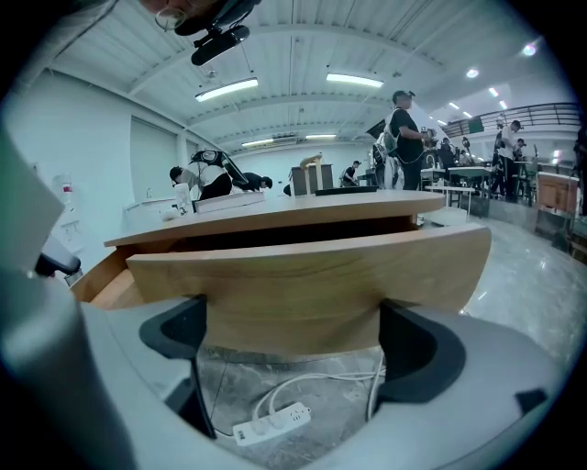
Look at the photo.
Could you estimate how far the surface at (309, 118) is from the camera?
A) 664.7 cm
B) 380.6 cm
B
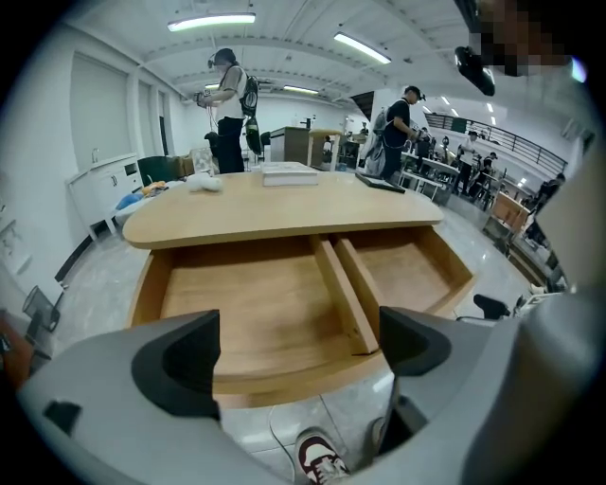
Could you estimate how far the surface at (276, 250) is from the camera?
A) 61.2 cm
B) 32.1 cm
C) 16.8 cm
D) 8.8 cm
B
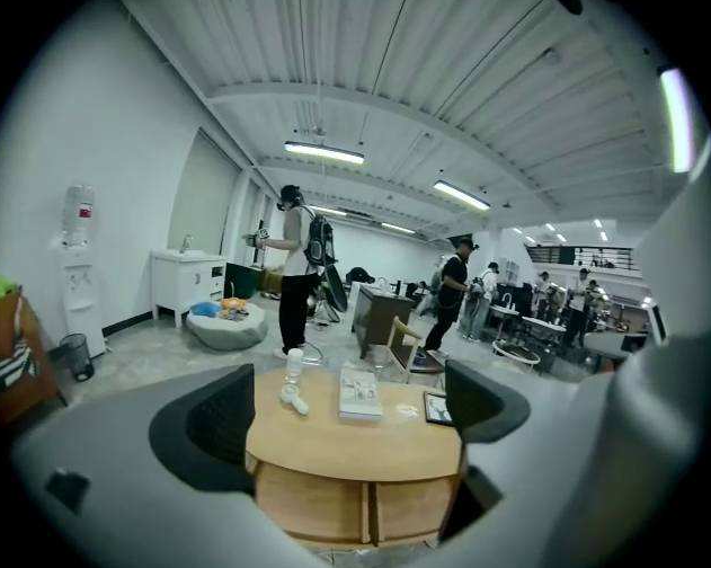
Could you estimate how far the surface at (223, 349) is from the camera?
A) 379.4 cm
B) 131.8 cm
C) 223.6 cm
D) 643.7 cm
B
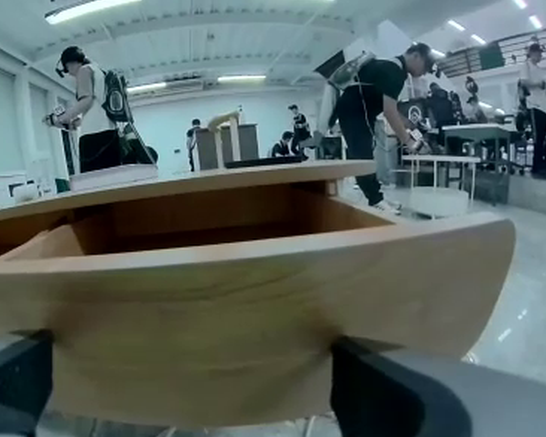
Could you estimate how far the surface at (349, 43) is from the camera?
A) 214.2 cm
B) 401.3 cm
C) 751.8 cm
B
